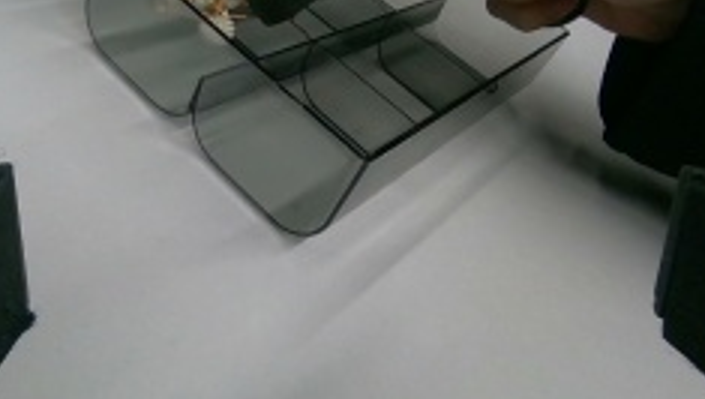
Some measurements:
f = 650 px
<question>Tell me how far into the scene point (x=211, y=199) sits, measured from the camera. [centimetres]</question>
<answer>20.9 centimetres from the camera.</answer>
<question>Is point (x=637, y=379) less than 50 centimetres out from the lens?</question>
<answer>Yes.</answer>
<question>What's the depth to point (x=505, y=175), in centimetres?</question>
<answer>About 29.3 centimetres.</answer>
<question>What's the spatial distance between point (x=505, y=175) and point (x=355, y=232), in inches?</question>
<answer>About 3.7 inches apart.</answer>
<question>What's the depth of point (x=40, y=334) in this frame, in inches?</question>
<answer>It's roughly 6.1 inches from the lens.</answer>
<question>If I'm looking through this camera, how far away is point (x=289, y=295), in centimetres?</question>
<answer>Roughly 19.8 centimetres from the viewpoint.</answer>
